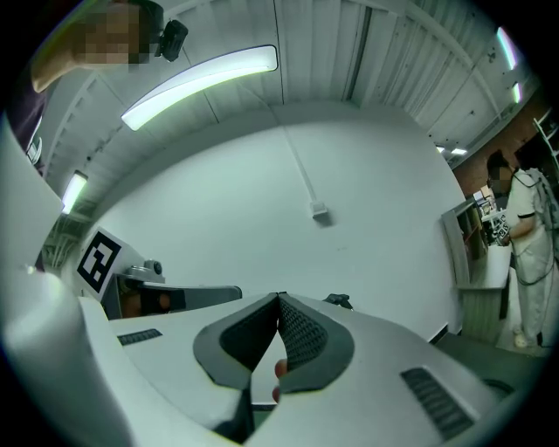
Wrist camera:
Distance of the spot at (162, 224) from the lens?
Answer:
87.3 cm.
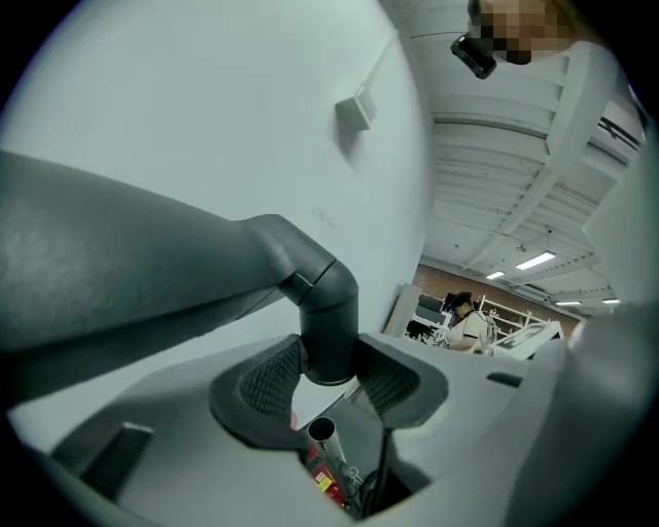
Distance of the spot at (424, 277) from the lens?
Answer:
457.4 cm.
